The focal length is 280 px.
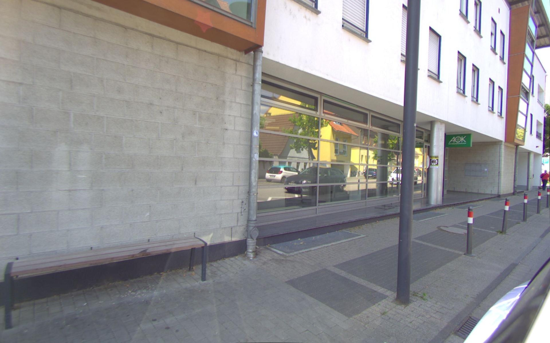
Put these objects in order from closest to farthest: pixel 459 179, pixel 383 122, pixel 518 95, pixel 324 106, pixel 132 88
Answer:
pixel 132 88 < pixel 324 106 < pixel 383 122 < pixel 518 95 < pixel 459 179

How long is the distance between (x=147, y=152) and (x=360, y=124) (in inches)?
243

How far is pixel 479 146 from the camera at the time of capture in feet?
52.7

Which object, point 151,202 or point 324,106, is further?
point 324,106

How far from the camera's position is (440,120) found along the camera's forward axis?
9768mm

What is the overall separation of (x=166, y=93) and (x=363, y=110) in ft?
20.1

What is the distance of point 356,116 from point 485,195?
1193 centimetres

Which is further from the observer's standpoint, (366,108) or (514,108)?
(514,108)

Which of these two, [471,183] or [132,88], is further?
[471,183]

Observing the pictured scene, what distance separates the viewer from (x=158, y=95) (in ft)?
11.6

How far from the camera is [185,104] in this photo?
12.3 ft

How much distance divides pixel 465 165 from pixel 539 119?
11.4 meters

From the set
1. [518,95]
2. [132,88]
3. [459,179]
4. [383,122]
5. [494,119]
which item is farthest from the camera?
[459,179]

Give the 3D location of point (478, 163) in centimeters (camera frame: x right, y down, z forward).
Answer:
(1172, -24, 1611)

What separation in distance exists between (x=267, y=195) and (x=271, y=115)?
2683 millimetres

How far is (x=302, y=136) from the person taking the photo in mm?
6254

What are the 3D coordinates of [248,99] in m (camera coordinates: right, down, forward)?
(-0.36, -1.03, 4.38)

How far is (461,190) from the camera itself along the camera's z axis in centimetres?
1671

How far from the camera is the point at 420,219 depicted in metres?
7.56

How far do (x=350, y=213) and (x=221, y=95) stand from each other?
477cm

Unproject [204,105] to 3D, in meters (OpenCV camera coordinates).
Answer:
(-0.93, -0.84, 3.92)

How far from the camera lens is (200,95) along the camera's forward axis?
3899mm

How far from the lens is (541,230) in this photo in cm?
729
